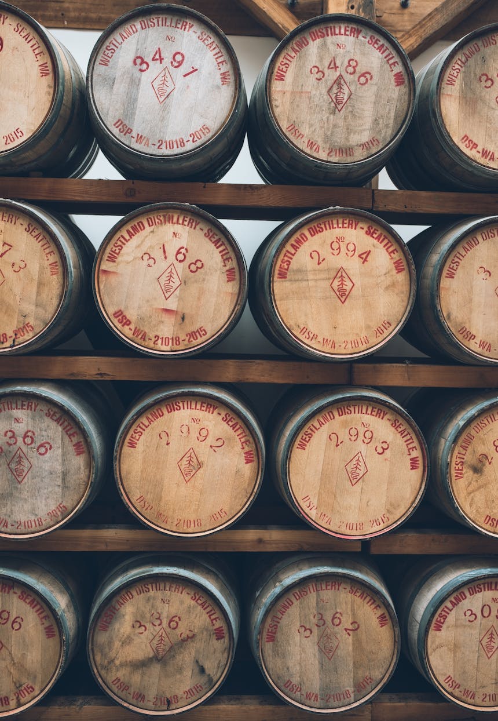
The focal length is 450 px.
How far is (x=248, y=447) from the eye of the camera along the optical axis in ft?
6.85

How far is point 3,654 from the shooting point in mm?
2078

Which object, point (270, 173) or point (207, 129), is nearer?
point (207, 129)

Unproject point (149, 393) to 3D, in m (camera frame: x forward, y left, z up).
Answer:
(2.18, 0.48, -0.16)

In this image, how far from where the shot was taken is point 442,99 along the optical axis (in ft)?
6.66

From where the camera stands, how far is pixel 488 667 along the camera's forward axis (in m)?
2.15

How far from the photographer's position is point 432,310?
2.10 meters

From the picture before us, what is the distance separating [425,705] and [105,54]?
348cm

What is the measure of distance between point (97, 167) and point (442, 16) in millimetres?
2530

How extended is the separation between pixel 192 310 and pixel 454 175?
4.70 ft

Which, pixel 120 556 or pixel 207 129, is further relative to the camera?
pixel 120 556

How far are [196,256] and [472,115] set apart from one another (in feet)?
4.62

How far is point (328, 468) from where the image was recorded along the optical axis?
6.84ft

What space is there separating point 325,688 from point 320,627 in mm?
286

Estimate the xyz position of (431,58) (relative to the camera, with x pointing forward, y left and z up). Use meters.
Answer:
(3.22, -1.30, 2.16)

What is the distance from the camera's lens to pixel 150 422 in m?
2.06

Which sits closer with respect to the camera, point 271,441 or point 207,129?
point 207,129

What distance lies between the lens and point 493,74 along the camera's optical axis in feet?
6.66

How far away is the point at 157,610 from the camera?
6.88ft

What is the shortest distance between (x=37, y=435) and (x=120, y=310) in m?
0.68

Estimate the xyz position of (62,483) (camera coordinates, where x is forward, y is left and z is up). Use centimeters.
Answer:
(207, 86, -57)
